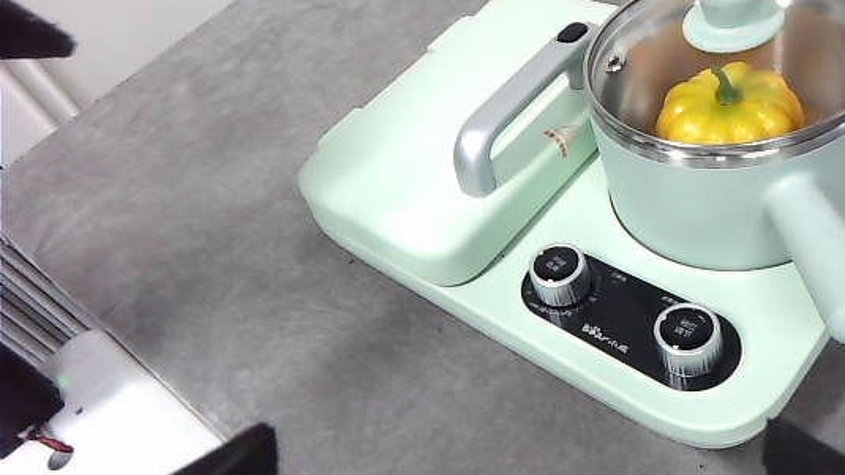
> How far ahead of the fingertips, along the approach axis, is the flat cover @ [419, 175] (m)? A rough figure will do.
0.35 metres.
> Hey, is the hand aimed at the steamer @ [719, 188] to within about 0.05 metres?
No.
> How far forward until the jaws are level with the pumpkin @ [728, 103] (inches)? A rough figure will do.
12 inches.
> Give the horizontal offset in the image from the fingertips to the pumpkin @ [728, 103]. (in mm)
119 millimetres right.
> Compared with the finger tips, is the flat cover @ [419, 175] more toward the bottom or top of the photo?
Top.
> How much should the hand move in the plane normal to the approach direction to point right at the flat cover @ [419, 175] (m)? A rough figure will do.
0.06 metres left; 0.04 metres down.
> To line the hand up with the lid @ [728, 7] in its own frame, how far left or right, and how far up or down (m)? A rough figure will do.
0.10 metres right; 0.07 metres up.
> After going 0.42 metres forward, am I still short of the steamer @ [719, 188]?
No.
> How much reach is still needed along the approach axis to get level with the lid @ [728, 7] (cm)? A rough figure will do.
25 centimetres.
